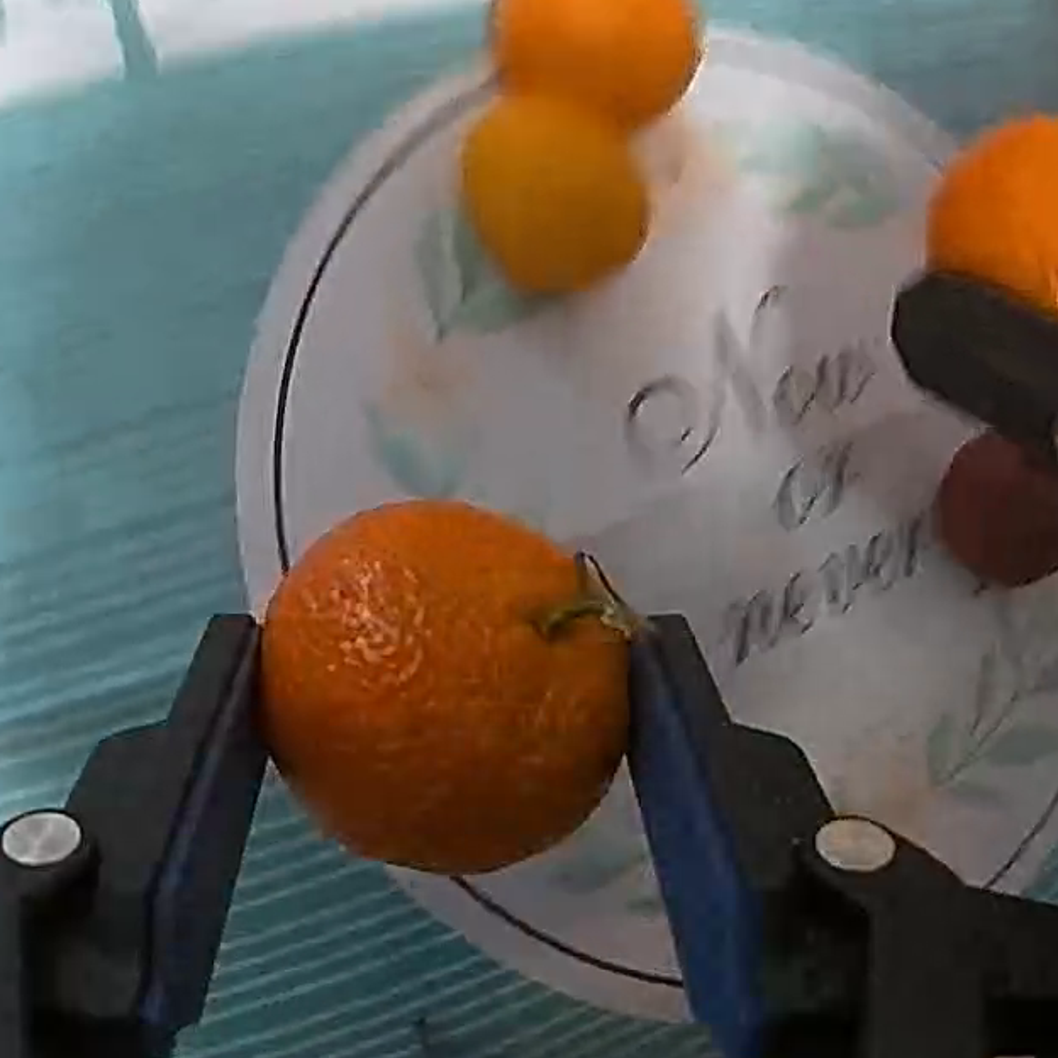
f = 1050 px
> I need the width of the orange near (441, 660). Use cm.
Somewhere near 4 cm.
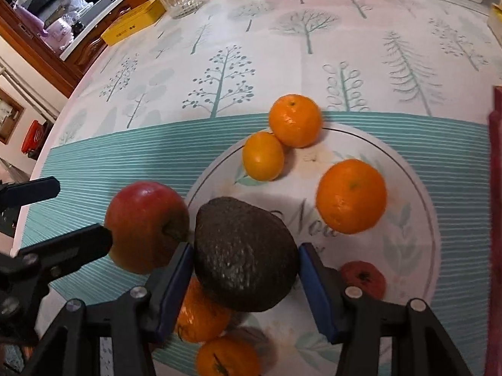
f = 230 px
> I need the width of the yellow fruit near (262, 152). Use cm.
Somewhere near 3 cm.
